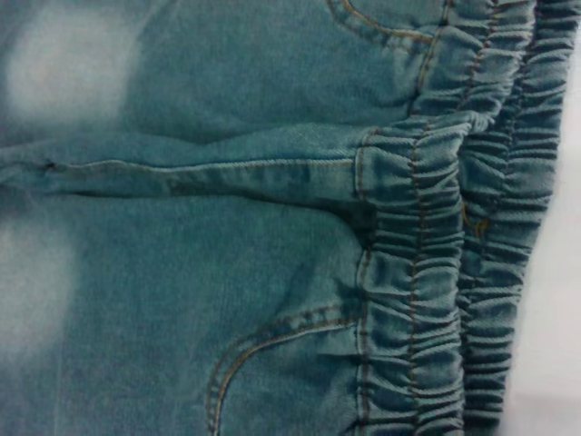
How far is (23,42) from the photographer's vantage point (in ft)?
1.474

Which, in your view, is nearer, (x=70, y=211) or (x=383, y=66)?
(x=383, y=66)

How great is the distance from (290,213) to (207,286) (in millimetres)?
58

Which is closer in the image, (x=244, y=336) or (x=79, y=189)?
(x=244, y=336)

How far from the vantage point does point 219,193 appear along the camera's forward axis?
0.929ft

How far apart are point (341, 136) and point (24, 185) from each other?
0.232 metres

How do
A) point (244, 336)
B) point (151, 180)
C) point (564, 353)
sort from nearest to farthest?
point (564, 353) → point (244, 336) → point (151, 180)

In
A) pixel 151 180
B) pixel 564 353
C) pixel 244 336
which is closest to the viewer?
pixel 564 353

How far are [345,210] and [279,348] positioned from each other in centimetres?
6.8

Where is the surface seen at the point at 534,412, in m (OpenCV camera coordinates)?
(0.086, 0.070, 0.202)

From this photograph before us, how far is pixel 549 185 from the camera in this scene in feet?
0.710

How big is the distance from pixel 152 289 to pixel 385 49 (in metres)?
0.172

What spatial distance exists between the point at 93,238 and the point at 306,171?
0.156 m

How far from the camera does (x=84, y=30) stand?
1.345ft

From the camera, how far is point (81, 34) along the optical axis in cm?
41.0

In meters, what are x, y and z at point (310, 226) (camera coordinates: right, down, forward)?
(0.006, 0.003, 0.247)

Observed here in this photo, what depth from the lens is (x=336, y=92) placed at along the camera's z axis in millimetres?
277

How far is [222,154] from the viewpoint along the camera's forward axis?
0.273 metres

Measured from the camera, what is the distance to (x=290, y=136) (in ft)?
0.830

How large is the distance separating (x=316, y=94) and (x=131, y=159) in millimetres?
113

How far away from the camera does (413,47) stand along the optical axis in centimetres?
25.8

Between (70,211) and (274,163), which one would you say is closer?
(274,163)

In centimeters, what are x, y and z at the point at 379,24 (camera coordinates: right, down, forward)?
(4.0, -9.6, 27.2)
